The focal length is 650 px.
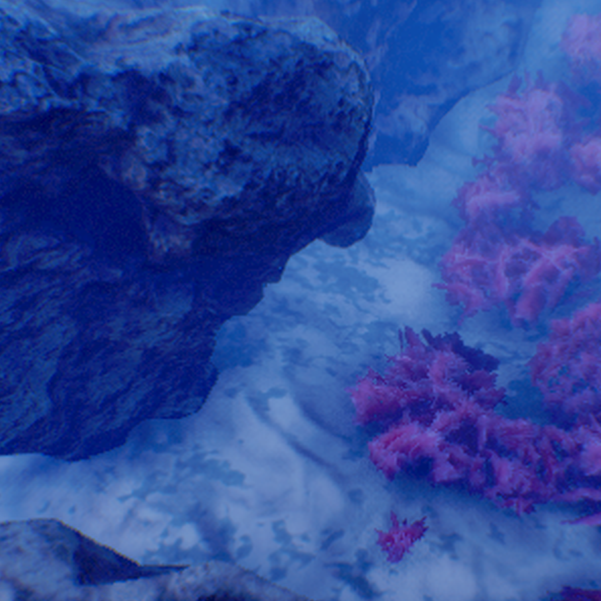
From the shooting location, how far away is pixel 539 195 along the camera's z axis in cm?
902

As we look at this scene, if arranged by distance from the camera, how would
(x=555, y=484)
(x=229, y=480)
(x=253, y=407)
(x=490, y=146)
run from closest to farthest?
(x=555, y=484) < (x=229, y=480) < (x=253, y=407) < (x=490, y=146)

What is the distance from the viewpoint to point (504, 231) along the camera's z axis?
27.4 ft

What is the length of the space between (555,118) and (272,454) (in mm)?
6342

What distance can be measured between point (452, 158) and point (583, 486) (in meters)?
5.91

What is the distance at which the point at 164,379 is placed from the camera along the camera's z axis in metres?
6.56

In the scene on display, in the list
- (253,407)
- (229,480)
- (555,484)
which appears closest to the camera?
(555,484)

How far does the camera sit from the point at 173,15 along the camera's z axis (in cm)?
550

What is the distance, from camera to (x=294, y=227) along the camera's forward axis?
19.1 feet

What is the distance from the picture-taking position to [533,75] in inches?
397

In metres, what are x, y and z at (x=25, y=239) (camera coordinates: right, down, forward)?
(-2.11, -0.44, 5.47)

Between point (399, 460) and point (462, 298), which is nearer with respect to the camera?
point (399, 460)

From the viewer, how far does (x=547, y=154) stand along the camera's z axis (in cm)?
897

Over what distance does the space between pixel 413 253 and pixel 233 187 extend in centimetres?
466

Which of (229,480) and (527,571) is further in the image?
(229,480)

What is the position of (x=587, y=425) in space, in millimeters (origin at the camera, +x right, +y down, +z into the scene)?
(2867, 1253, 6033)

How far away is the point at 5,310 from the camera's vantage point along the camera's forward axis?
5568 mm

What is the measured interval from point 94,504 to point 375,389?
3.03m

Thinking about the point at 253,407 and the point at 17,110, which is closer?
the point at 17,110

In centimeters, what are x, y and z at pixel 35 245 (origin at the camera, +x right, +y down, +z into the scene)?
(-205, -39, 550)

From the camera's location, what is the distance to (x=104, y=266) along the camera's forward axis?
583 cm

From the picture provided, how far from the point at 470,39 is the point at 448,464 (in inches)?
287

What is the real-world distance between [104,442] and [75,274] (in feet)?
6.18
